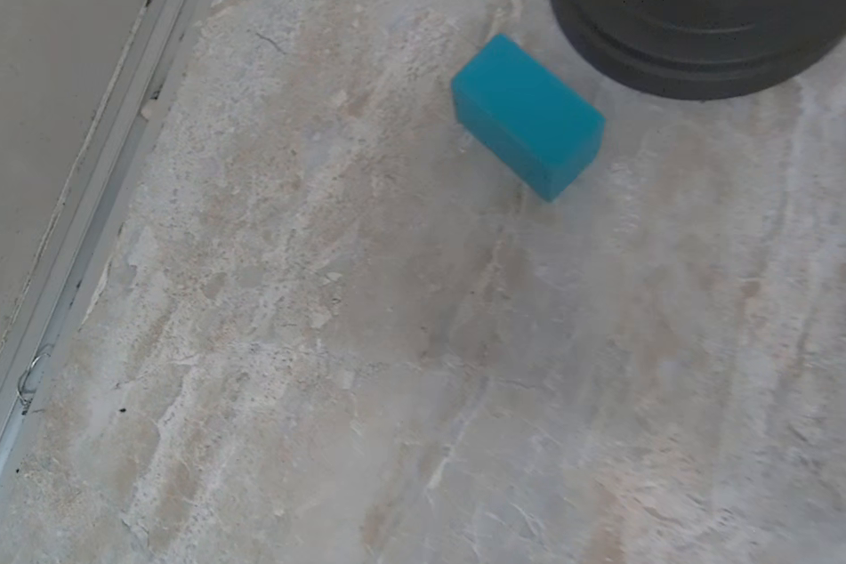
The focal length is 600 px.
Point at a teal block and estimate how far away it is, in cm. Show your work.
Position in the image: (527, 117)
Opposite edges: (468, 62), (584, 168)
Apparent size = √((584 - 468)² + (168 - 62)²) = 157 px
True size ≈ 5.3 cm
Depth = focal length × true size / apparent size = 600 × 5.3 / 157 = 20.3 cm
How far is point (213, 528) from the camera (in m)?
0.22
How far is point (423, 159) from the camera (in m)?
0.23
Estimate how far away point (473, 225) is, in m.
0.22
